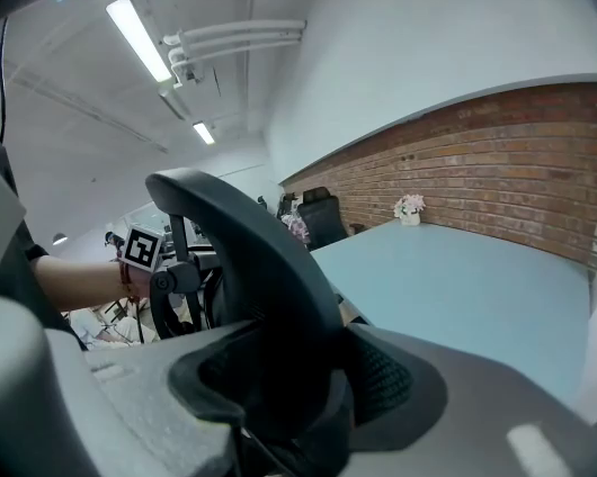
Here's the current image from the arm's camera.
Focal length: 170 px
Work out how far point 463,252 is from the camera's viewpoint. Roughly 22.7in.
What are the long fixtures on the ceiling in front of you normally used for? Lighting the room.
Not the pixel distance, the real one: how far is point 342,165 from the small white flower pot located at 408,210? approx 41.1in
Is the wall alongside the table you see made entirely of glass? No, its lower part is brick and its upper part is plain white.
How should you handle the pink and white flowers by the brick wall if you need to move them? Grip them gently by the pot and keep it upright so the blooms aren't crushed.
